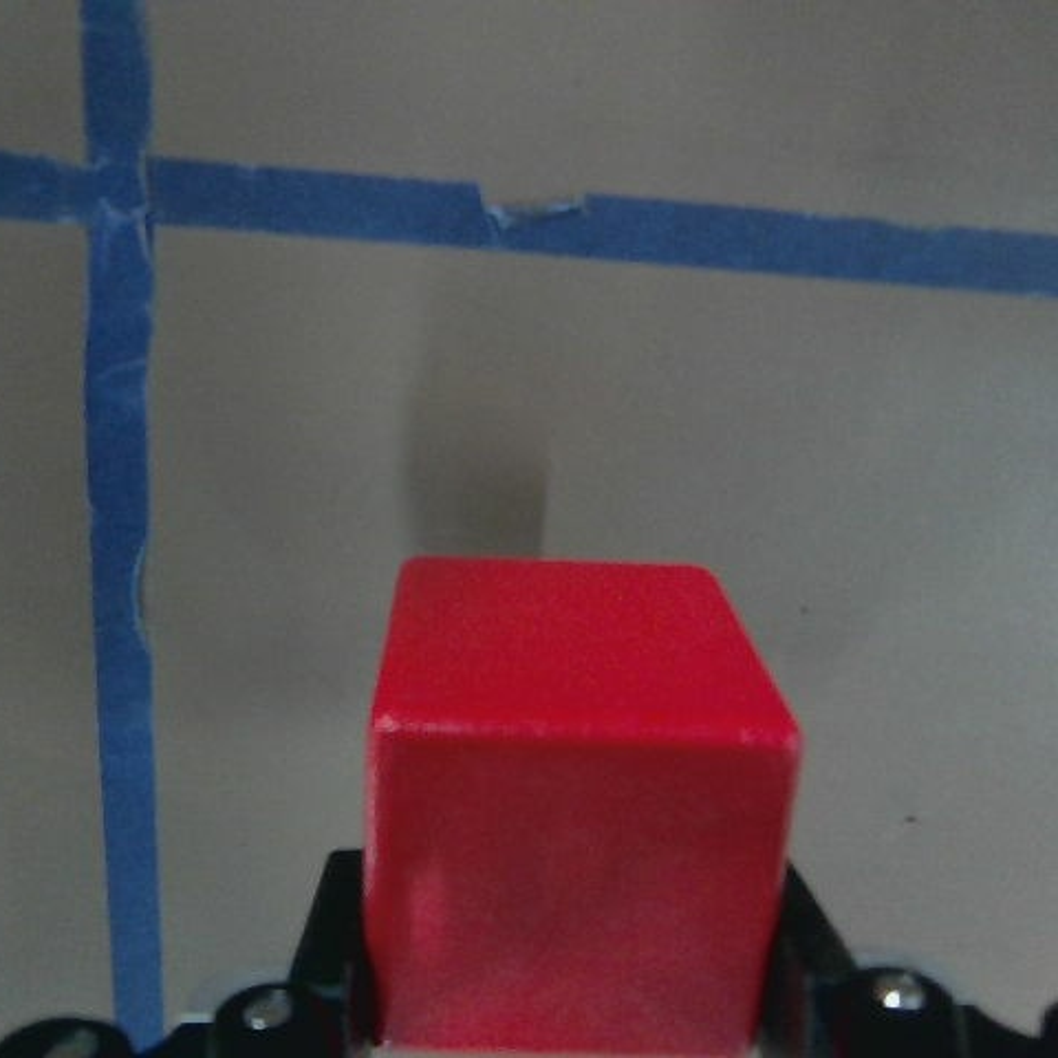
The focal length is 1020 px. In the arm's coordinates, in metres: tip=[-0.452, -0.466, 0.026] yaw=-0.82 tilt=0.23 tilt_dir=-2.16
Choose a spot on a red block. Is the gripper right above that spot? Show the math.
Red block: pixel (587, 739)
Going straight down, the gripper lands at: (524, 768)
Gap right in the image ≈ 0.001 m
Gap up in the image ≈ 0.047 m
Image right, in the arm's axes = (cos(yaw), sin(yaw)) = (cos(-0.82), sin(-0.82)) = (0.682, -0.731)
Image up, in the arm's axes = (-sin(yaw), cos(yaw)) = (0.731, 0.682)
Move = gap right × image right + gap up × image up = 0.001 × (0.682, -0.731) + 0.047 × (0.731, 0.682) = (0.035, 0.031) m
Target = tip + move = (-0.452, -0.466) + (0.035, 0.031) = (-0.417, -0.435) m
Distance to move = √(0.035² + 0.031²) = 0.047 m
Lined up (within 0.02 m)? 0.047 ≥ 0.02, so no
